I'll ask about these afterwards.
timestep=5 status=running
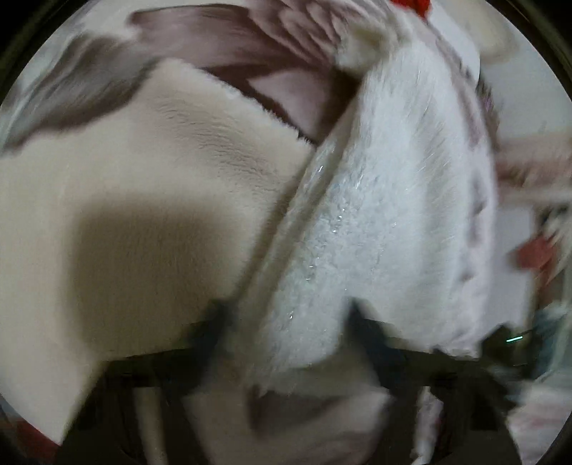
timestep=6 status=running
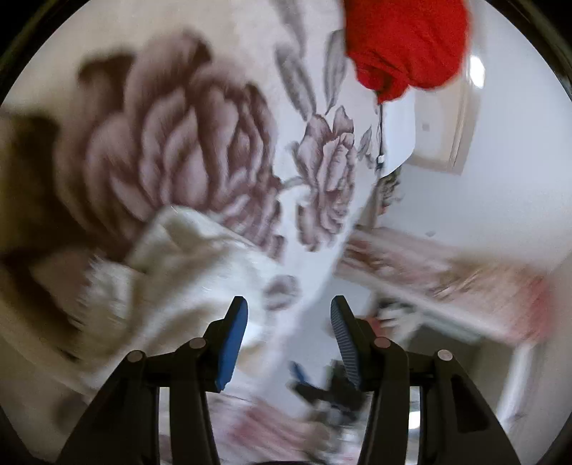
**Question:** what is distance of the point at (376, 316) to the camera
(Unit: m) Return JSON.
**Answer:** {"value_m": 1.588}

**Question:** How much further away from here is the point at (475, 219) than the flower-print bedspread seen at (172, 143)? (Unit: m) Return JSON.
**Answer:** {"value_m": 1.143}

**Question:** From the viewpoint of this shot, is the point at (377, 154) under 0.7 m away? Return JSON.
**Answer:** {"value": false}

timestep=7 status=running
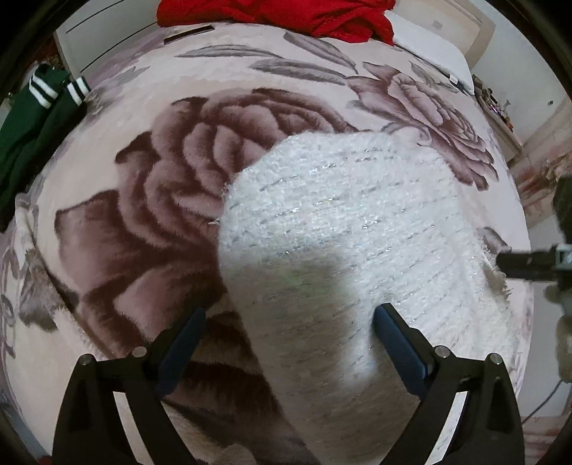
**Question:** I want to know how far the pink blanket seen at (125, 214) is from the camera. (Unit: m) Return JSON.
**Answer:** {"value_m": 0.175}

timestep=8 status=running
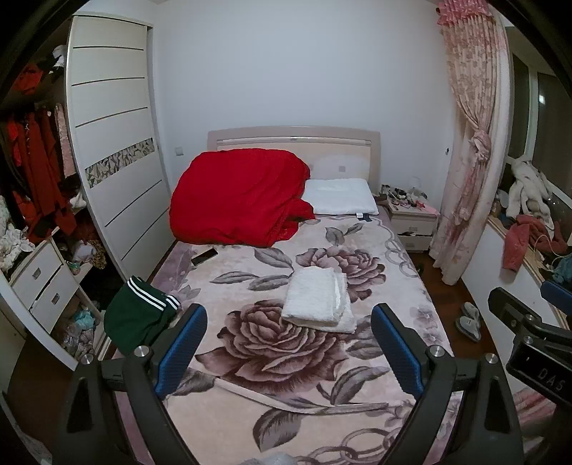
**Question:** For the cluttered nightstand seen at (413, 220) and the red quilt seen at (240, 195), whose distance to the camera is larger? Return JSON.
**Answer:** {"value": "cluttered nightstand"}

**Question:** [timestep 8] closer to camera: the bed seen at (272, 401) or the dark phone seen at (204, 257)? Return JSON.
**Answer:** {"value": "bed"}

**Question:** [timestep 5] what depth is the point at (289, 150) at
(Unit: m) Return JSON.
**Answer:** {"value_m": 0.093}

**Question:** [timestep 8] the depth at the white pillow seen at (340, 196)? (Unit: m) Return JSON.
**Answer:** {"value_m": 1.498}

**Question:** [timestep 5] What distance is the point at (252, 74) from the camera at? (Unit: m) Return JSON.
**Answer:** {"value_m": 0.082}

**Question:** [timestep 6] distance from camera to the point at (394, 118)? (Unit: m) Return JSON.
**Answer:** {"value_m": 0.832}

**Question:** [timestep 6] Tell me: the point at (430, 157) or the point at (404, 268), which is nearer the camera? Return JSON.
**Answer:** {"value": "point at (430, 157)"}

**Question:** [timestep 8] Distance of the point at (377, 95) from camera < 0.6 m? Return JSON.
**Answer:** {"value": false}

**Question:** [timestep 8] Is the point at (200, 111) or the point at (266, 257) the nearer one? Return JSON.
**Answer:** {"value": "point at (266, 257)"}

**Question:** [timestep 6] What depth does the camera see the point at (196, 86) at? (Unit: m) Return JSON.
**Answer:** {"value_m": 0.167}

